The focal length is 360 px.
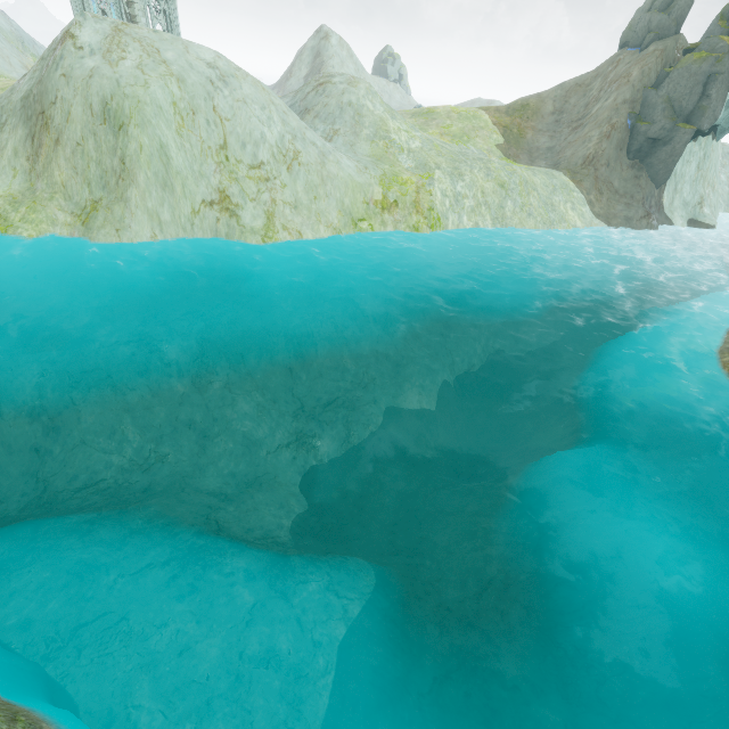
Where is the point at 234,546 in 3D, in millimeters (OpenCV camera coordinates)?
(-3858, 5374, 10781)

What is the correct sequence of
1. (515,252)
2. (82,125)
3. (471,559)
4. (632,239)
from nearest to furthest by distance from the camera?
(471,559)
(82,125)
(515,252)
(632,239)

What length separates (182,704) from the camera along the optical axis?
7.21 m

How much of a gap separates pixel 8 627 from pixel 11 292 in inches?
595

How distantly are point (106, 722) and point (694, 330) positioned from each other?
2774 centimetres

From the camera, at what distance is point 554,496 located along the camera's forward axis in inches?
512

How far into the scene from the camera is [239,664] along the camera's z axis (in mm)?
7801

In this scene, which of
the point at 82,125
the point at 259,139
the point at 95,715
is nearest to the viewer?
the point at 95,715

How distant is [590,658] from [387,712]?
18.1 ft

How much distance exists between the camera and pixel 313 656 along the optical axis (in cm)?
812

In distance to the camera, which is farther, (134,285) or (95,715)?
(134,285)

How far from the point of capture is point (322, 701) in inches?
297

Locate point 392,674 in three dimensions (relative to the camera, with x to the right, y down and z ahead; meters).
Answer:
(0.66, 7.38, 8.67)

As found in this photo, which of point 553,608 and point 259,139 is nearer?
point 553,608

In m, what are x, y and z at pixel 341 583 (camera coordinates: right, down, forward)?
(-0.64, 6.00, 9.97)

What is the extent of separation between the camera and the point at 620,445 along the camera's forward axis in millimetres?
15000

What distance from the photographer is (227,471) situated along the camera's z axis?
1683 centimetres

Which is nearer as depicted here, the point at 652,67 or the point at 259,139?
the point at 259,139

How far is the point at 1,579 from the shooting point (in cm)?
861

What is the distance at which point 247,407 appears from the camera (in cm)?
1761

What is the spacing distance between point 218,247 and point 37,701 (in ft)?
63.2

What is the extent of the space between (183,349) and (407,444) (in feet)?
39.6

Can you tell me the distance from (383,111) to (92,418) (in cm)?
2901
